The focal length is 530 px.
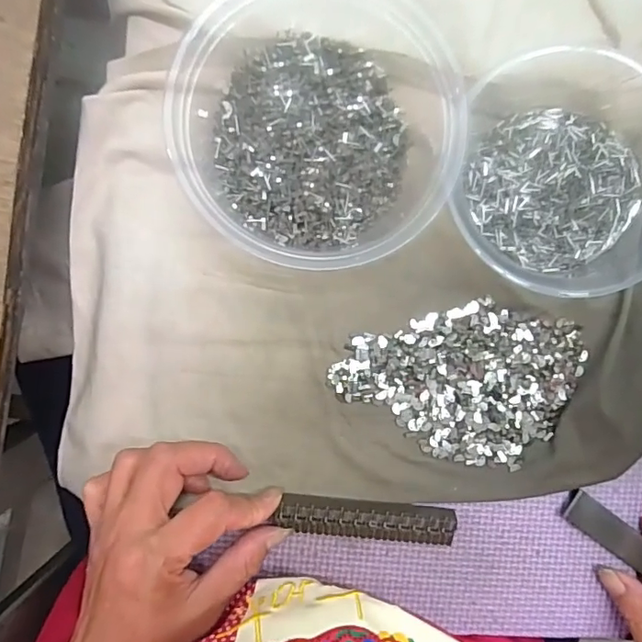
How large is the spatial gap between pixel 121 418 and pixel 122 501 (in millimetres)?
52

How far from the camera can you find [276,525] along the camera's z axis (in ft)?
0.905

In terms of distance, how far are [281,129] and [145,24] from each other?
4.29 inches

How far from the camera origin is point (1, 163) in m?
0.261

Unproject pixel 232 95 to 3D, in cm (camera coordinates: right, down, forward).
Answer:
(-4.4, -11.3, 27.2)

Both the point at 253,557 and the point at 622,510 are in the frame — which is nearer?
the point at 253,557

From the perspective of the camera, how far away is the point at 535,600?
0.292 metres

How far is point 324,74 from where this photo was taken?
27.2 centimetres

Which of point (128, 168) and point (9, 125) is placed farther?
point (128, 168)

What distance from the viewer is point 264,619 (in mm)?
227

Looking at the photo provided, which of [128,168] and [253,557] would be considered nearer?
[253,557]

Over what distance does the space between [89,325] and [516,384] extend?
240 millimetres

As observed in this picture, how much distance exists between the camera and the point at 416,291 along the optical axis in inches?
11.54

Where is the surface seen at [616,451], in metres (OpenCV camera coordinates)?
(0.160, 0.071, 0.276)

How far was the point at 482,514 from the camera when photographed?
29.2cm

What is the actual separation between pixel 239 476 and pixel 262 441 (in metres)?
0.022

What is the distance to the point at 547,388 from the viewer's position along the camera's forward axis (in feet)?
0.940

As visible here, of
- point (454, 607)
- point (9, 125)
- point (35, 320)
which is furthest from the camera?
point (35, 320)

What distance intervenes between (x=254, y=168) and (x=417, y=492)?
194mm

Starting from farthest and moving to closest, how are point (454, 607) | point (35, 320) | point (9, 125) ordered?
point (35, 320) > point (454, 607) > point (9, 125)

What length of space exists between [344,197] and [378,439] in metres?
0.132

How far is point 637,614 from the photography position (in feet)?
0.887

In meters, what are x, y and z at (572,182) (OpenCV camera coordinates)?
(0.137, -0.075, 0.283)
